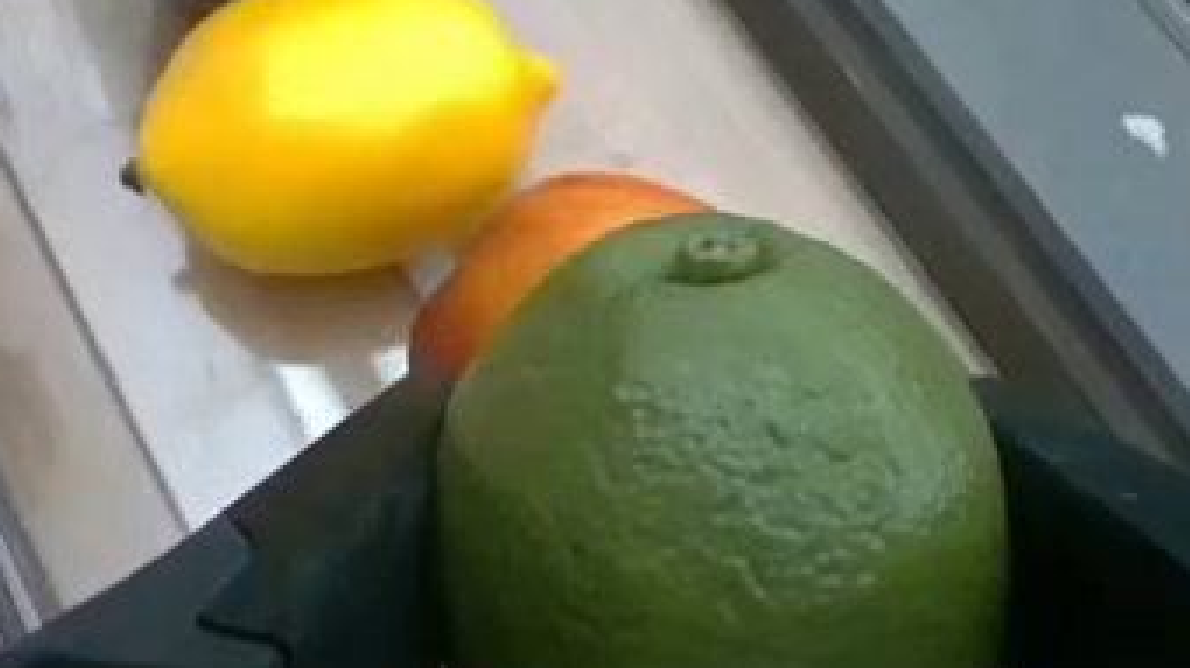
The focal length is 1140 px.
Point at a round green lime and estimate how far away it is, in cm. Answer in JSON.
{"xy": [719, 515], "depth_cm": 7.6}
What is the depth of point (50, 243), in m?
0.21
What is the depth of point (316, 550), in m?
0.07
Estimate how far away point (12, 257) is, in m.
0.21
